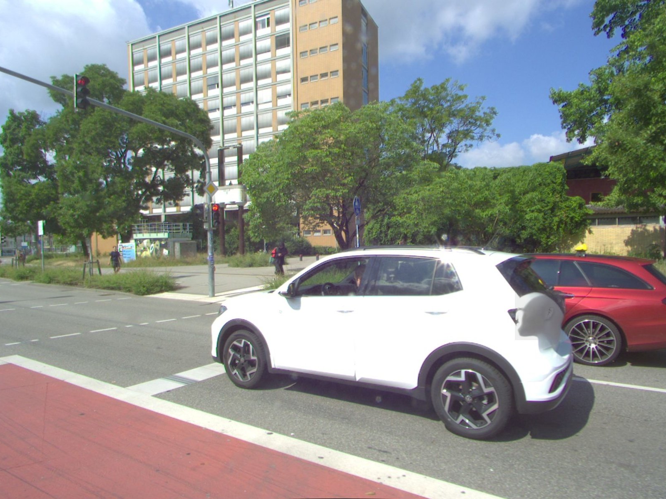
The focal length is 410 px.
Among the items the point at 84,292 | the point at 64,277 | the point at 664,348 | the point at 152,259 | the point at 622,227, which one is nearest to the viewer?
the point at 664,348

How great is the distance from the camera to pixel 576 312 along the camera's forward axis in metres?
5.54

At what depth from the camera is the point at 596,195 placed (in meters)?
49.5

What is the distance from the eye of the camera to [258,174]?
17320mm

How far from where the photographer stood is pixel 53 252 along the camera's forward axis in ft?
202

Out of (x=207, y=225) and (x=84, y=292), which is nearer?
(x=84, y=292)

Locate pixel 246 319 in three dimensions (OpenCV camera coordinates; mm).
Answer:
(-970, 763, 4597)

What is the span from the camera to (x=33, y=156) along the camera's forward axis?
4043 centimetres

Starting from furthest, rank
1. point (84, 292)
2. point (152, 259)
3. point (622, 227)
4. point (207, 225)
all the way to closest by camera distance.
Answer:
point (207, 225) → point (152, 259) → point (622, 227) → point (84, 292)

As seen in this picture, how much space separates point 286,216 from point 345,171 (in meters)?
5.72

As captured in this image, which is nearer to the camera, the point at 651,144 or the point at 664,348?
the point at 664,348

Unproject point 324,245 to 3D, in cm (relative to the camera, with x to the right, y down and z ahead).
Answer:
(-101, -40, 5111)

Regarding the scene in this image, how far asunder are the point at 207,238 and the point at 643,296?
44783mm

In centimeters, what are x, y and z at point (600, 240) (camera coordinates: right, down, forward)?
(1587, -50, 2401)

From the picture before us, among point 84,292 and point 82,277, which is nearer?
point 84,292

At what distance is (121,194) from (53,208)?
6.56m

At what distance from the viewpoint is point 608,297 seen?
539 centimetres

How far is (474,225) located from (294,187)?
10408 millimetres

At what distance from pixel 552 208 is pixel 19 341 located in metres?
25.6

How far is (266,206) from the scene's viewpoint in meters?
17.3

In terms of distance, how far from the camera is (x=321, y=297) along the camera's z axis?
13.8 ft

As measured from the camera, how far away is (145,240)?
37032 millimetres

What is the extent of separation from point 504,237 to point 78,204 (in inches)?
889
